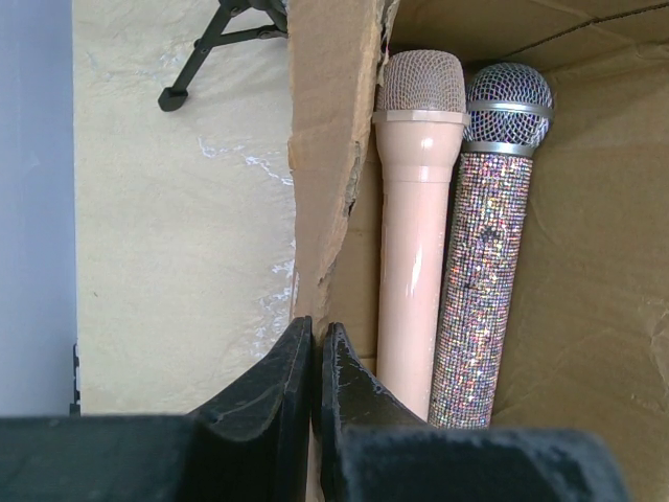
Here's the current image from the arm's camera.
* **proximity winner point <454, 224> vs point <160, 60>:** point <454, 224>
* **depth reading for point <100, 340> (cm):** 35.9
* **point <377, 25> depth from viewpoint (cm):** 12.9
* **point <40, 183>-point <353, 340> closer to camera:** point <353, 340>
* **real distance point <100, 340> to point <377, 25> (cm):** 33.2
